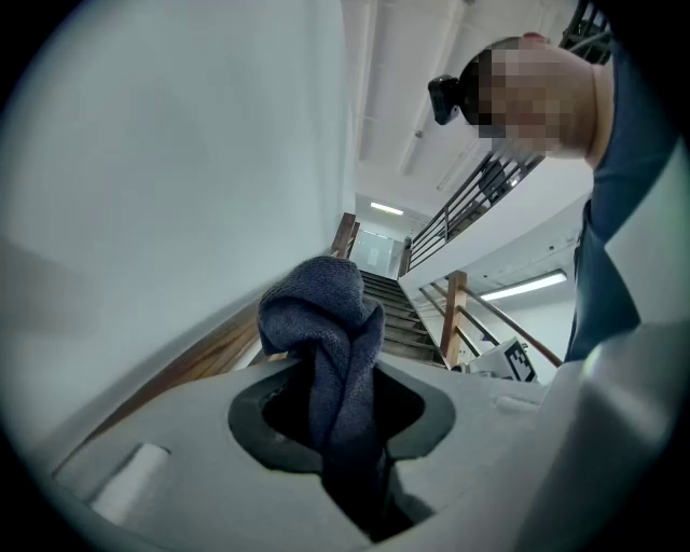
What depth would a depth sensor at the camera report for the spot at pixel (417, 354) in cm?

151.2 centimeters

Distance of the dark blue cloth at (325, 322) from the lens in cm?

8.2 centimeters

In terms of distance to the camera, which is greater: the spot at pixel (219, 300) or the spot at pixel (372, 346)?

the spot at pixel (219, 300)

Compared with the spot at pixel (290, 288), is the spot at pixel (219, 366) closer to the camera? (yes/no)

no

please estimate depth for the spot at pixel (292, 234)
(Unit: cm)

59.8 centimeters

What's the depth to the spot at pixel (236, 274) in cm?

34.1 centimeters

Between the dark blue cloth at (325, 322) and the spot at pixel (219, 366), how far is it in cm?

25.1 centimeters

